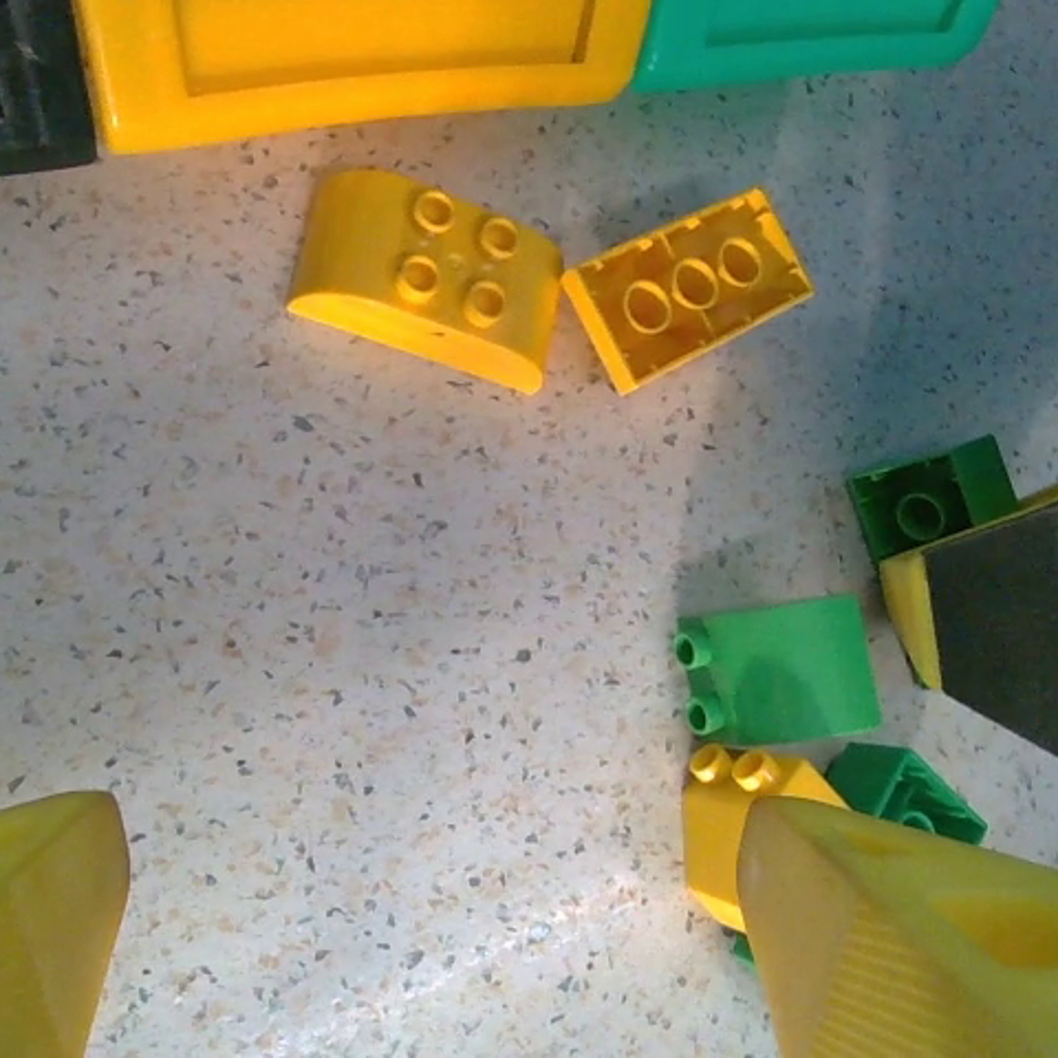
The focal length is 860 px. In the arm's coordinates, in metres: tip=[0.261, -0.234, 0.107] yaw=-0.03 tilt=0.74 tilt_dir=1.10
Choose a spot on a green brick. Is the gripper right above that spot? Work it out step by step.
Green brick: at (891, 783)
Where the gripper would land: (271, 766)
Gap right in the image ≈ 0.144 m
Gap up in the image ≈ -0.007 m
Image right, in the arm's axes = (cos(yaw), sin(yaw)) = (cos(-0.03), sin(-0.03)) = (1.000, -0.030)
Image up, in the arm's axes = (-sin(yaw), cos(yaw)) = (0.030, 1.000)
Move = gap right × image right + gap up × image up = 0.144 × (1.000, -0.030) + (-0.007) × (0.030, 1.000) = (0.144, -0.011) m
New position = tip + move = (0.261, -0.234) + (0.144, -0.011) = (0.405, -0.245) m
Length of the move = √(0.144² + (-0.011)²) = 0.144 m
Lined up (within 0.02 m)? 0.144 ≥ 0.02, so no
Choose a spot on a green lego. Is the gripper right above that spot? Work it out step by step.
Green lego: at (779, 673)
Where the gripper would land: (271, 766)
Gap right in the image ≈ 0.112 m
Gap up in the image ≈ 0.019 m
Image right, in the arm's axes = (cos(yaw), sin(yaw)) = (cos(-0.03), sin(-0.03)) = (1.000, -0.030)
Image up, in the arm's axes = (-sin(yaw), cos(yaw)) = (0.030, 1.000)
Move = gap right × image right + gap up × image up = 0.112 × (1.000, -0.030) + 0.019 × (0.030, 1.000) = (0.113, 0.016) m
New position = tip + move = (0.261, -0.234) + (0.113, 0.016) = (0.374, -0.218) m
Length of the move = √(0.113² + 0.016²) = 0.114 m
Lined up (within 0.02 m)? 0.114 ≥ 0.02, so no
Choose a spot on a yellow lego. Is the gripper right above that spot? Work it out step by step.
Yellow lego: at (675, 292)
Where the gripper would land: (271, 766)
Gap right in the image ≈ 0.089 m
Gap up in the image ≈ 0.110 m
Image right, in the arm's axes = (cos(yaw), sin(yaw)) = (cos(-0.03), sin(-0.03)) = (1.000, -0.030)
Image up, in the arm's axes = (-sin(yaw), cos(yaw)) = (0.030, 1.000)
Move = gap right × image right + gap up × image up = 0.089 × (1.000, -0.030) + 0.110 × (0.030, 1.000) = (0.092, 0.107) m
New position = tip + move = (0.261, -0.234) + (0.092, 0.107) = (0.353, -0.127) m
Length of the move = √(0.092² + 0.107²) = 0.141 m
Lined up (within 0.02 m)? 0.141 ≥ 0.02, so no
